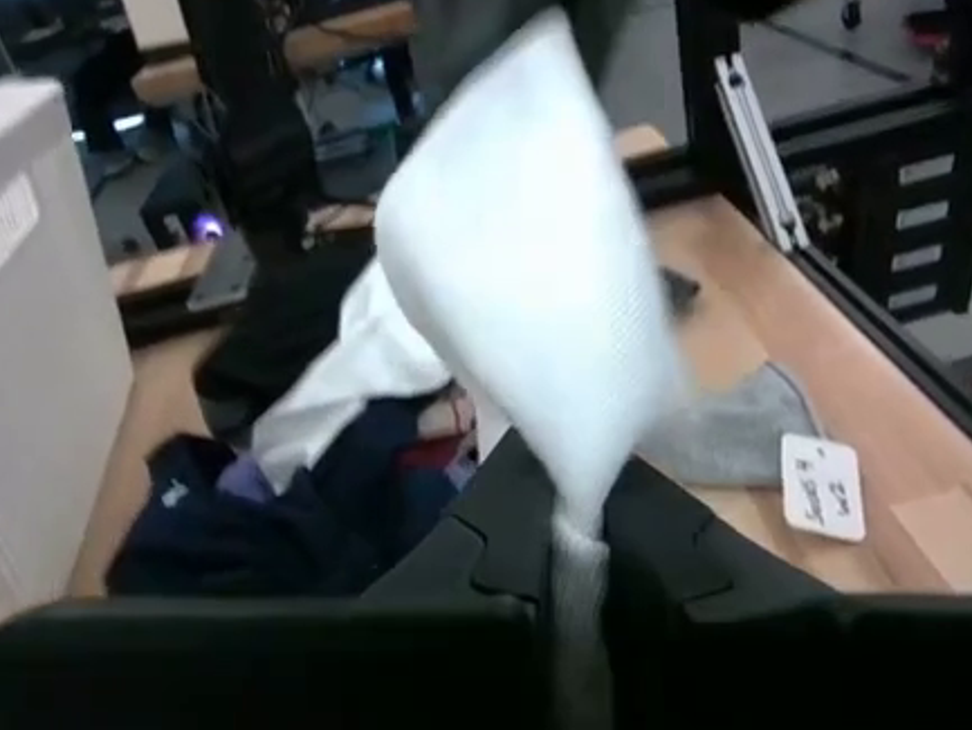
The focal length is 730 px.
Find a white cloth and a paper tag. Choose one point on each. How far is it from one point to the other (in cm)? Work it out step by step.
White cloth: pixel (584, 522), depth ≈ 8.5 cm
Paper tag: pixel (822, 481), depth ≈ 32.6 cm
Difference in the image plane ≈ 14.5 cm
Depth difference = 32.6 - 8.5 = 24.1 cm
Total distance = √(difference in the image plane² + depth difference²) = √(14.5² + 24.1²) = 28.1 cm
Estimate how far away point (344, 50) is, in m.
1.79
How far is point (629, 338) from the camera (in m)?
0.09
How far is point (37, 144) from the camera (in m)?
0.40
